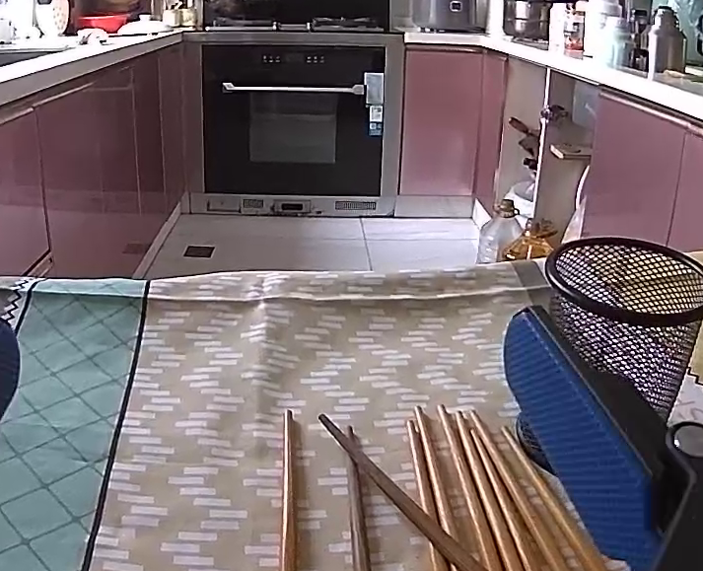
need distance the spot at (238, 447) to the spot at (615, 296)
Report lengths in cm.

20.2cm.

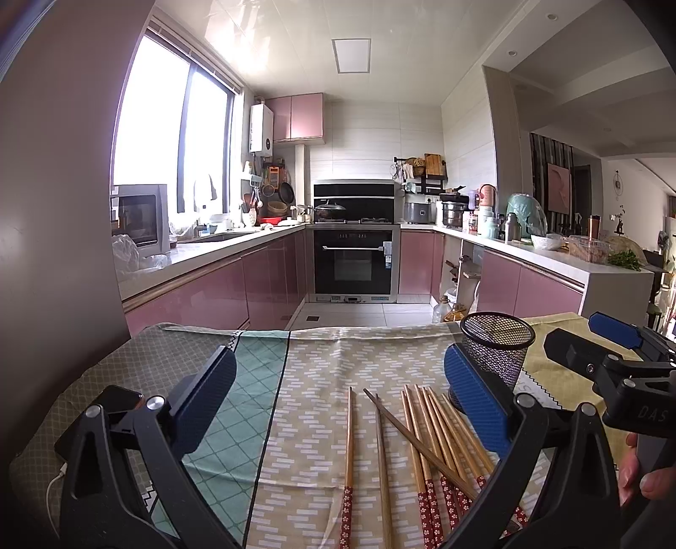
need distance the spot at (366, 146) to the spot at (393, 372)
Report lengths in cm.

287.8cm.

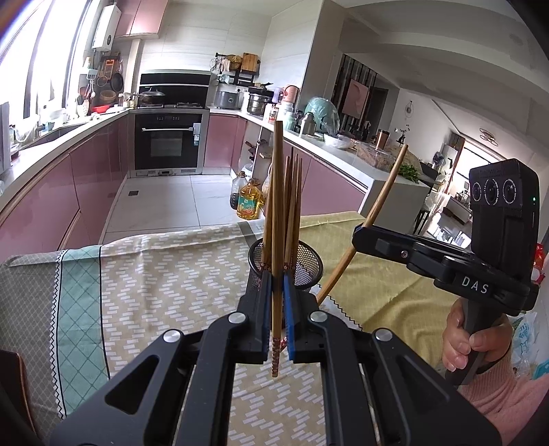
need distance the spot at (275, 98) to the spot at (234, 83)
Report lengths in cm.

94.3cm.

